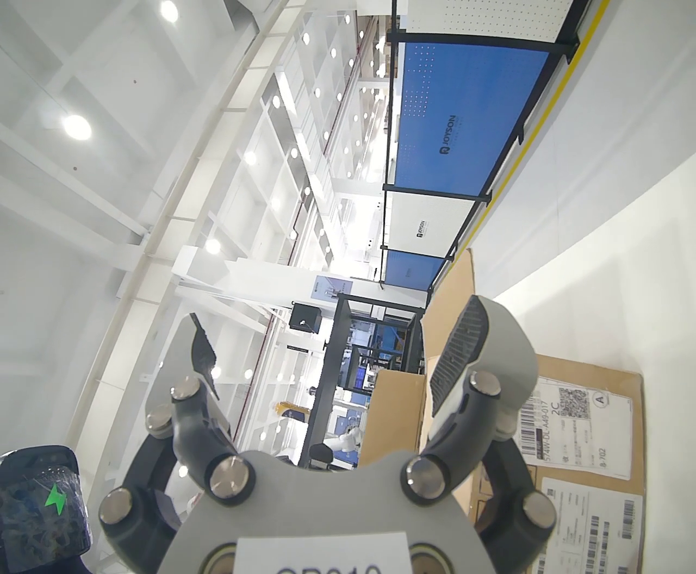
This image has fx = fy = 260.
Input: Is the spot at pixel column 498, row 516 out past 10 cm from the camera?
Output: No
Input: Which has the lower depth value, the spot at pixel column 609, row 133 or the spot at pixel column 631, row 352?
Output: The spot at pixel column 631, row 352
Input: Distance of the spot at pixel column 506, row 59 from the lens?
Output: About 172.1 cm
